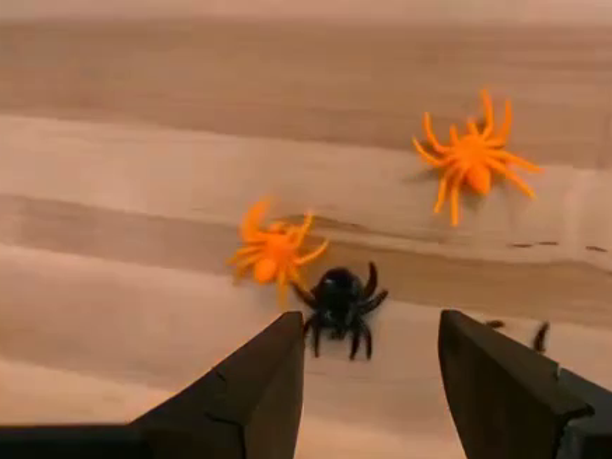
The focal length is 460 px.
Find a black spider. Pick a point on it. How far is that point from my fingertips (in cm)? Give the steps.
Where the fingertips would meet: at (379, 328), depth ~ 10.9 cm
Black spider: at (341, 300), depth ~ 13.6 cm
Forward = object depth - fingertip depth = 13.6 - 10.9 = 2.7 cm
Right of the fingertips ~ -0.9 cm
Down from the fingertips ~ -0.4 cm
Distance = sqrt(forward**2 + right**2 + down**2) = sqrt(2.7**2 + (-0.9)**2 + (-0.4)**2) = 2.9 cm
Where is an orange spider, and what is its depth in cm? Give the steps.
Position in the image: (268, 252)
Edges: (242, 228), (305, 264)
Size in pixels = sqrt((305 - 242)**2 + (264 - 228)**2) = 73 px
True size ~ 2.2 cm
Distance from the camera = focal length * true size / size in pixels = 460 * 2.2 / 73 = 13.9 cm
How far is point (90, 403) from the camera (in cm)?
16.2
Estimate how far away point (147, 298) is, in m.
0.150
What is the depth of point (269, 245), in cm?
13.5
